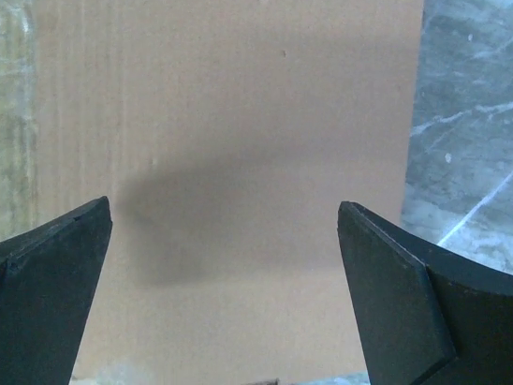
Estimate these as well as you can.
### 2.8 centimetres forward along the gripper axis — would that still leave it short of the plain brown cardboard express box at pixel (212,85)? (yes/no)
yes

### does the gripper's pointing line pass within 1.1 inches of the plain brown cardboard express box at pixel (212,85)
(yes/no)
yes

